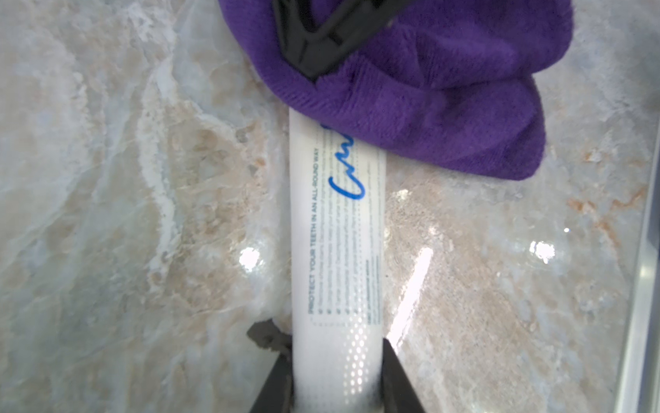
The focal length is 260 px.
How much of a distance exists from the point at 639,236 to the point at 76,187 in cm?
26.2

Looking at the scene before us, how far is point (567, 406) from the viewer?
0.367 ft

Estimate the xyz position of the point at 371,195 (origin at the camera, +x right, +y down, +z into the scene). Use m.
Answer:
(0.016, -0.004, 0.099)

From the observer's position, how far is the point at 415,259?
11.5 cm

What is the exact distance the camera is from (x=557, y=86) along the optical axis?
0.145 m

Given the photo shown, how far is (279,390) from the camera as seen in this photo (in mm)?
72

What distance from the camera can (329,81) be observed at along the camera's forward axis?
0.085 m

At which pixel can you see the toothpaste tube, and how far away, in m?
(337, 247), 0.090 m

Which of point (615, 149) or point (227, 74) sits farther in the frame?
point (615, 149)

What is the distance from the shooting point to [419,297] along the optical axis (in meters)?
0.112

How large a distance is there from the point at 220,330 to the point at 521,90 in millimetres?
153

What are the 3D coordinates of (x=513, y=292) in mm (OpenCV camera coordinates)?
(84, 37, 118)

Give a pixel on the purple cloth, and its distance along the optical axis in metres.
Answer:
(434, 85), 0.103 metres

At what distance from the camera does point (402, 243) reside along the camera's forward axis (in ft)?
0.380

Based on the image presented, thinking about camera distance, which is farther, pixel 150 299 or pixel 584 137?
pixel 584 137

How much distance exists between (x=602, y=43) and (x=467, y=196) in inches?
5.63

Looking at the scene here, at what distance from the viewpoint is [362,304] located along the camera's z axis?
0.085m

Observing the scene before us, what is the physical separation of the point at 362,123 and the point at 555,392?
0.136 m

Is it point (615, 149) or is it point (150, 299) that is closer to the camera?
point (150, 299)
